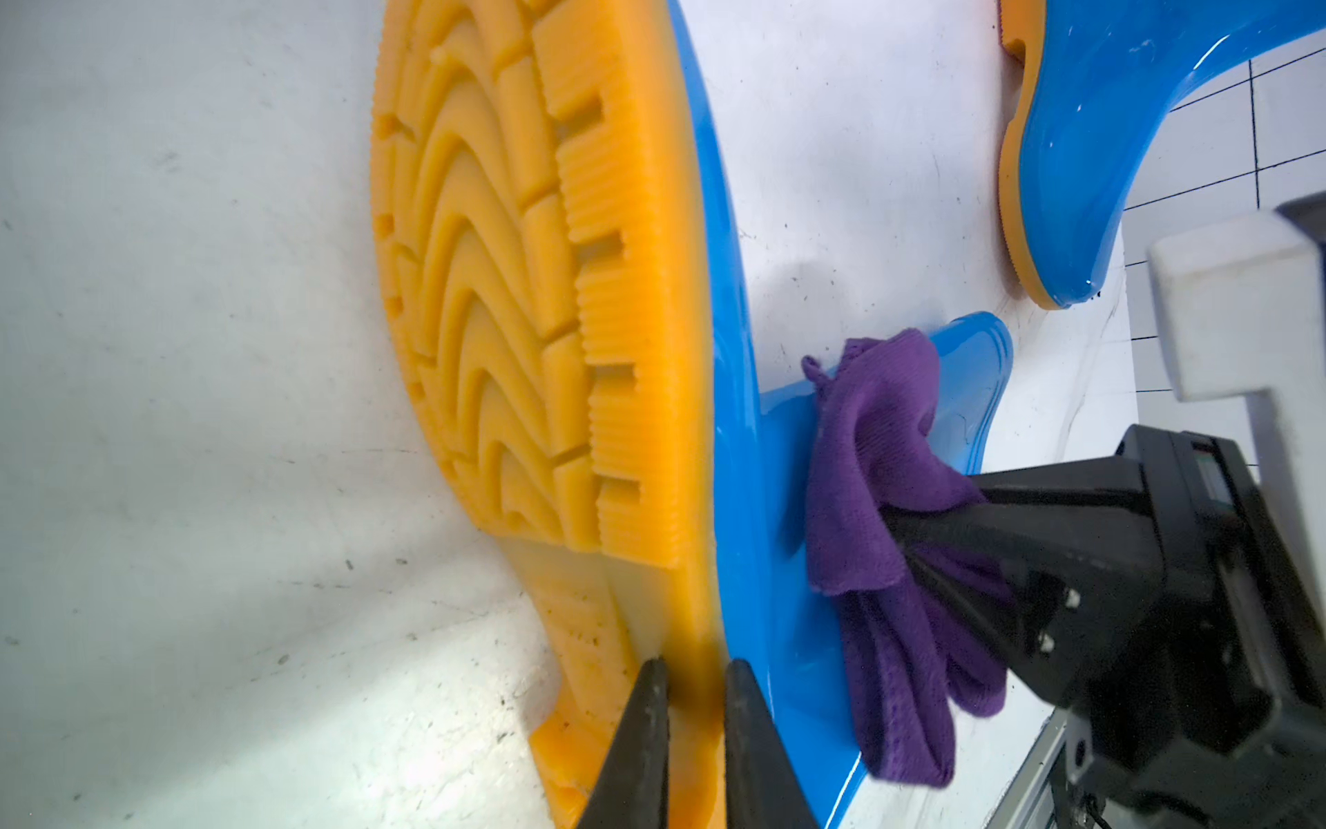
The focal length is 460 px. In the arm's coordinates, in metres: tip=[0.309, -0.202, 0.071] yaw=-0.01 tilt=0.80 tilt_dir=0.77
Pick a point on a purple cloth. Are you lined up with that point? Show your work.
Purple cloth: pixel (918, 660)
Going straight down, the gripper lands at: (678, 677)
Gap right in the image ≈ 0.094 m
Gap up in the image ≈ -0.020 m, ignoring height (the point only appears above the landing spot because of the viewpoint)
Image right, in the arm's axes = (cos(yaw), sin(yaw)) = (cos(-0.01), sin(-0.01)) = (1.000, -0.010)
Image up, in the arm's axes = (-sin(yaw), cos(yaw)) = (0.010, 1.000)
Move = gap right * image right + gap up * image up = 0.094 * (1.000, -0.010) + (-0.020) * (0.010, 1.000) = (0.094, -0.021) m
New position = tip + move = (0.309, -0.202) + (0.094, -0.021) = (0.403, -0.223) m
Distance to move = sqrt(0.094^2 + (-0.021)^2) = 0.096 m
Lined up (within 0.02 m)? 0.096 >= 0.02, so no
